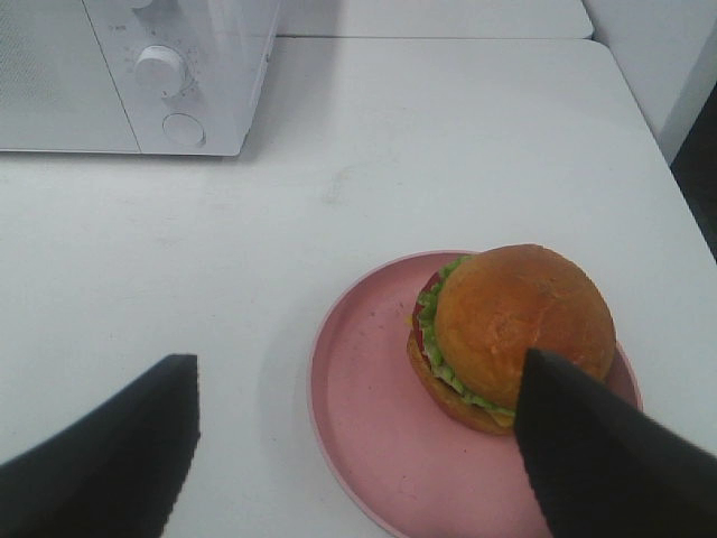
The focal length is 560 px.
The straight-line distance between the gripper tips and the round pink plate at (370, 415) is 26 centimeters.
